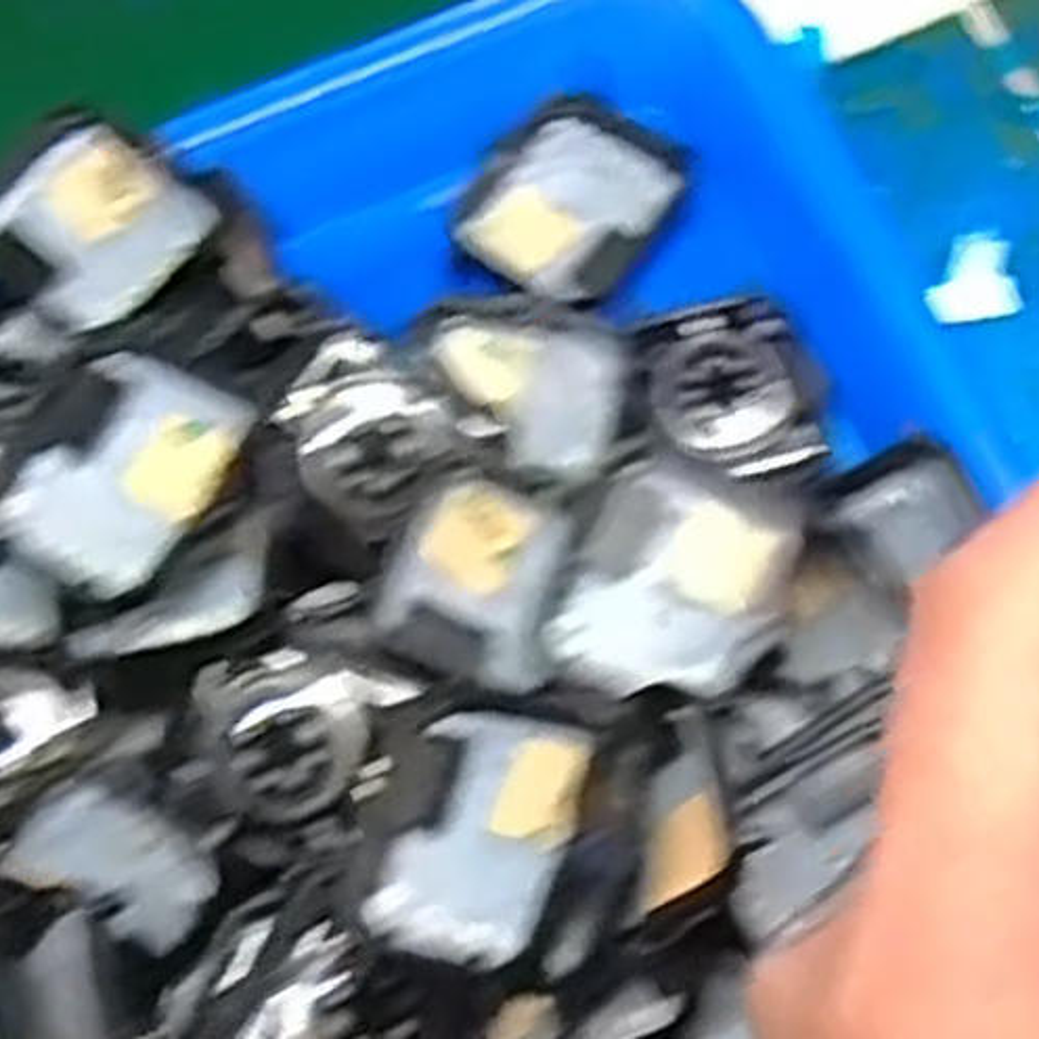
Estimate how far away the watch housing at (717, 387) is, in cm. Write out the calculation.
Endpoints: (646, 387), (826, 387)
Real size: about 3.4 cm
Apparent size = 826 - 646 = 180 px
Focal length: about 1650 px
Distance = focal length * real size / apparent size = 1650 * 3.4 / 180 = 31.2 cm
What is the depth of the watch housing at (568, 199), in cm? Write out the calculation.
Endpoints: (622, 111), (516, 289)
Real size: about 4.2 cm
Apparent size = sqrt((622 - 516)^2 + (289 - 111)^2) = 207 px
Distance = focal length * real size / apparent size = 1650 * 4.2 / 207 = 33.5 cm
